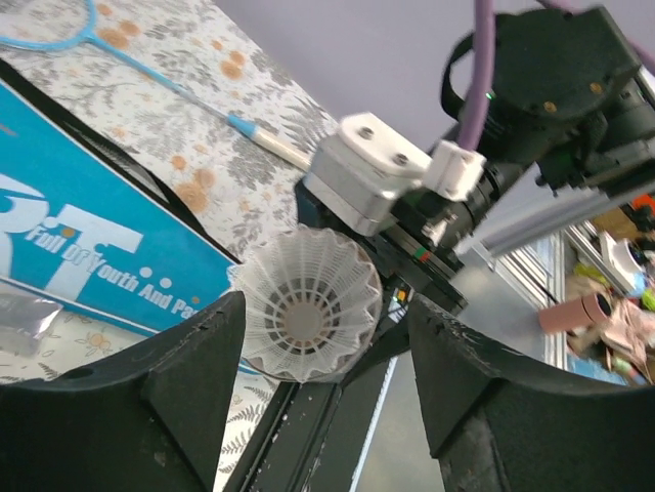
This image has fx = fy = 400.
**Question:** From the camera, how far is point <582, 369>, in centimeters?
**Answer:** Roughly 247.2 cm from the viewpoint.

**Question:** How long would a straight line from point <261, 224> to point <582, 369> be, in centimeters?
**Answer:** 265.2 cm or so.

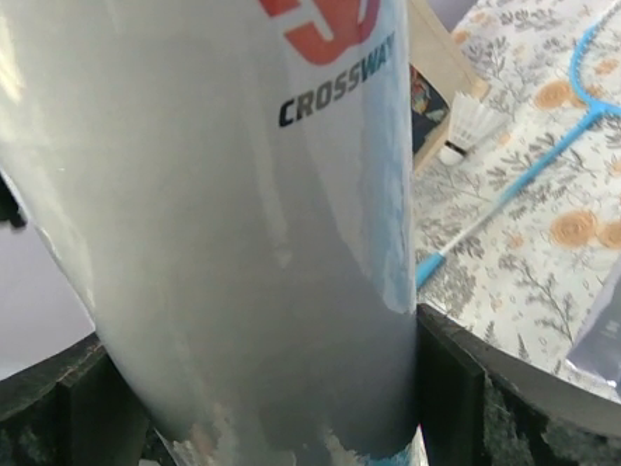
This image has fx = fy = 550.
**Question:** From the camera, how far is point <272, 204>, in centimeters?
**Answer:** Roughly 6.5 cm from the viewpoint.

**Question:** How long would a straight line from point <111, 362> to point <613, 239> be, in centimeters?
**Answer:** 46.8 cm or so.

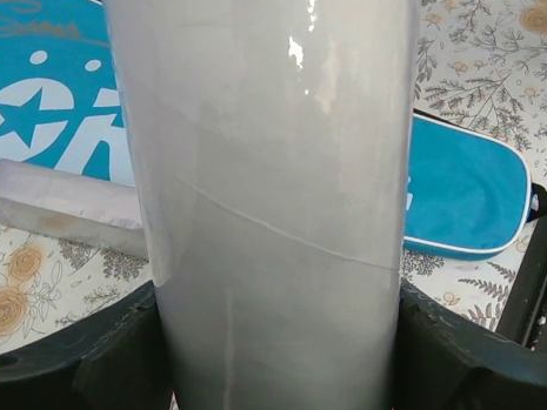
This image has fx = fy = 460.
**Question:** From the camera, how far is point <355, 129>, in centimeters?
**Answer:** Roughly 7.8 cm from the viewpoint.

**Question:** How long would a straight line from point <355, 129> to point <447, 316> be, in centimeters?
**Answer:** 5.1 cm or so.

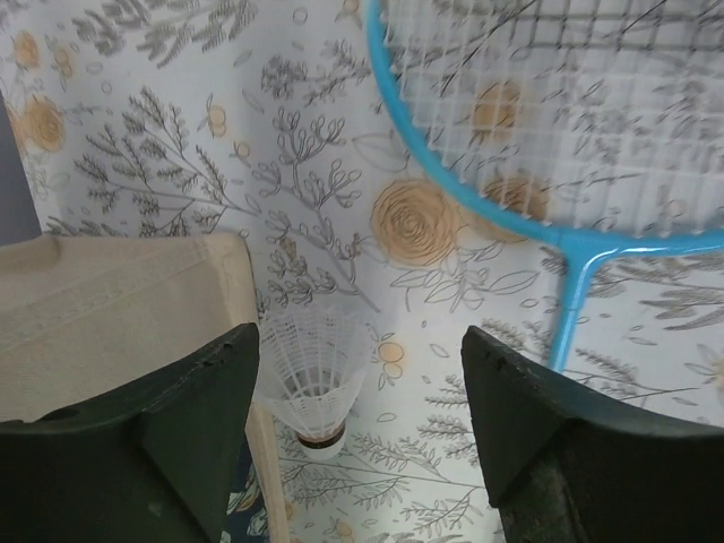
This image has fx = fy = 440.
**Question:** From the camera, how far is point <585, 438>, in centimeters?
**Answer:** Roughly 6.6 cm from the viewpoint.

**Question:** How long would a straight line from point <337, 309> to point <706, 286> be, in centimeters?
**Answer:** 15.2 cm or so.

